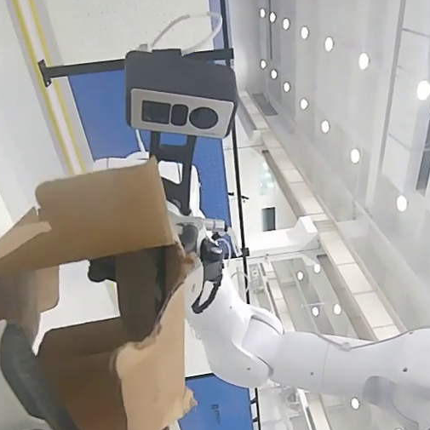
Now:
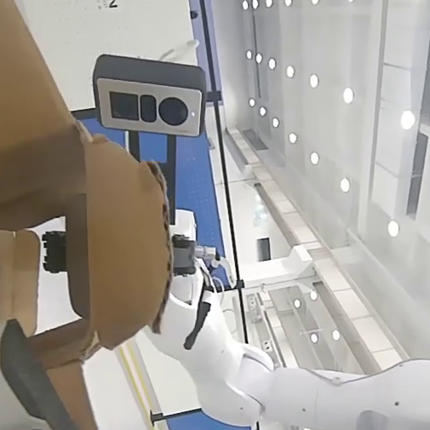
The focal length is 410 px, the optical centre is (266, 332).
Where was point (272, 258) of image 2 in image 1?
[276, 228]
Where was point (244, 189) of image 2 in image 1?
[252, 155]
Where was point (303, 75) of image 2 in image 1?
[318, 37]
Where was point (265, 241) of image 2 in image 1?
[270, 210]
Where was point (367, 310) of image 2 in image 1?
[370, 285]
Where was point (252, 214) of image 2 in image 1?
[259, 182]
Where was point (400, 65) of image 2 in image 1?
[419, 31]
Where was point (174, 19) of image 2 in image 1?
out of view
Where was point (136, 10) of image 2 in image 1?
out of view
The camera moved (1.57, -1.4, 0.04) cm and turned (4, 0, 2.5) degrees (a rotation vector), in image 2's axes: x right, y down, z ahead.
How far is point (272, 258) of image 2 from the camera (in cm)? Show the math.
Same point in image 1: (276, 228)
Lens distortion: small
Without the rotation = (276, 228) rotated by (-4, 0, -2.5) degrees = (272, 258)
Disparity in x = 272 − 272 = 0 px, too small to triangulate
Depth ≈ 744.0 cm
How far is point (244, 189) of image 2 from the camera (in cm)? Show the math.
Same point in image 1: (252, 155)
Lens distortion: small
Without the rotation = (252, 155) rotated by (-4, 0, -2.5) degrees = (245, 189)
Disparity in x = 245 − 244 = 1 px, too small to triangulate
Depth ≈ 746.8 cm
